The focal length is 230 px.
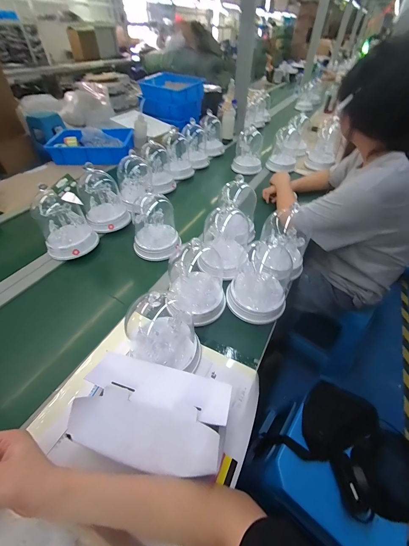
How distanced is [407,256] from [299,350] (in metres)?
0.66

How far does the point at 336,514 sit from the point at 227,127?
5.555 ft

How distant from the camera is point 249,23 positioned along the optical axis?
1151 millimetres

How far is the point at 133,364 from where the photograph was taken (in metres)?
0.41

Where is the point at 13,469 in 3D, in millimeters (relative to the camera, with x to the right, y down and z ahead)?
(-233, 238, 285)

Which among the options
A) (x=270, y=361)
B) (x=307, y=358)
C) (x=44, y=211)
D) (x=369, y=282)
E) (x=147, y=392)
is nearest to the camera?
(x=147, y=392)

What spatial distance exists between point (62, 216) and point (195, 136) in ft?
2.70

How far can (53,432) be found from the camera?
41.2 cm

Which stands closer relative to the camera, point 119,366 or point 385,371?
point 119,366

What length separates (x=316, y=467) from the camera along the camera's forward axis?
59.3 cm

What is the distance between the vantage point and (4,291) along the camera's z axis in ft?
2.10

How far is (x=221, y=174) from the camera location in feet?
4.23

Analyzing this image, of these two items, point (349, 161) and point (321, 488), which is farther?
point (349, 161)

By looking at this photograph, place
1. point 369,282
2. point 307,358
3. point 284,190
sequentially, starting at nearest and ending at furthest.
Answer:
point 369,282 → point 284,190 → point 307,358

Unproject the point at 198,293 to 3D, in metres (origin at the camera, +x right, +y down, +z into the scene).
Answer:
(-0.014, 0.050, 0.577)

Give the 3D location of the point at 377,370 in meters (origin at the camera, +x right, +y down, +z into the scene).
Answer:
(0.966, 0.545, 1.309)

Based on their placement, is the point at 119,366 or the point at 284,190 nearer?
the point at 119,366

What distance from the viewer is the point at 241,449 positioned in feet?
1.37

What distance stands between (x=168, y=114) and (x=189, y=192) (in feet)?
2.37

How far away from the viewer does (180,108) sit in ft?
4.88

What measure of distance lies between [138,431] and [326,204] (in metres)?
0.74

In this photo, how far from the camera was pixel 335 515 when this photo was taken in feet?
1.73

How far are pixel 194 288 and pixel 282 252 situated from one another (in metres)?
0.27
